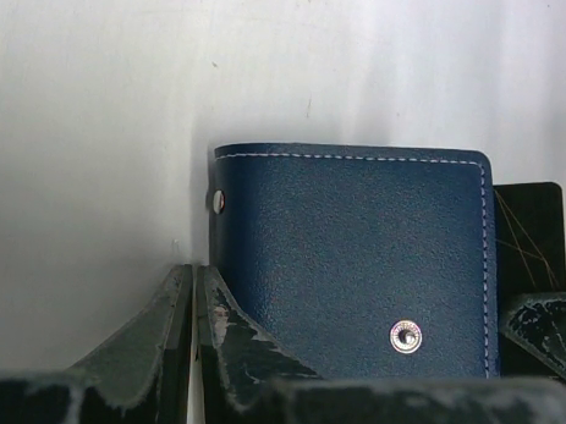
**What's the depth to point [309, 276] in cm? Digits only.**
14.2

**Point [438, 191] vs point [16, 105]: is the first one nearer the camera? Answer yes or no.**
No.

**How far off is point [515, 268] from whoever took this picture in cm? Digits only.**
16.5

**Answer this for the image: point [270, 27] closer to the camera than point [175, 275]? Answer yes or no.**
No.

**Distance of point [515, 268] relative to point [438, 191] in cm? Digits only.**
3.4

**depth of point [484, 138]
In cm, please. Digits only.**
24.8

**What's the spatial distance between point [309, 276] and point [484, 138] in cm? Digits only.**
14.2

